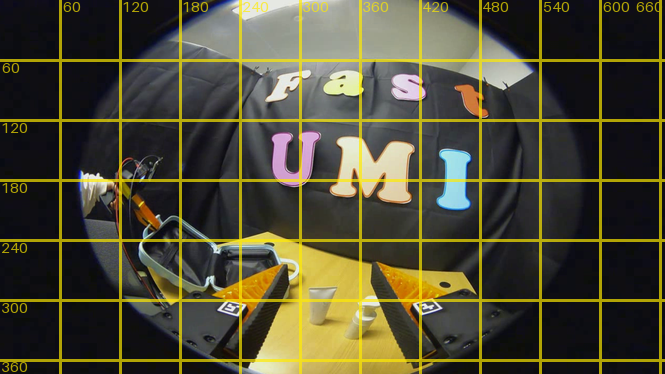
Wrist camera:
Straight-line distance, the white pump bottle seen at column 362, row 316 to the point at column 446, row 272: six hundred thirty-two millimetres.
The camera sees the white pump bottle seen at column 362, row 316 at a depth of two hundred twenty millimetres.
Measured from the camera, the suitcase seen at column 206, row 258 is four hundred thirty millimetres away.
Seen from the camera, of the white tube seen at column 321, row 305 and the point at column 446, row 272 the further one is the point at column 446, row 272.
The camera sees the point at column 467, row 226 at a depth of five hundred forty-five millimetres.
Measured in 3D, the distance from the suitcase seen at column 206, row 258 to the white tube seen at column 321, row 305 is four hundred seventy-three millimetres.
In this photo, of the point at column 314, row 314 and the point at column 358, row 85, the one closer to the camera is the point at column 314, row 314.
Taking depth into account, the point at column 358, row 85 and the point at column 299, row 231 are nine hundred eighty-eight millimetres apart.
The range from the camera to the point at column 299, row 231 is seven hundred ninety-two millimetres.
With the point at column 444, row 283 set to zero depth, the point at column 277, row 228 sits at three hundred sixty-nine millimetres.
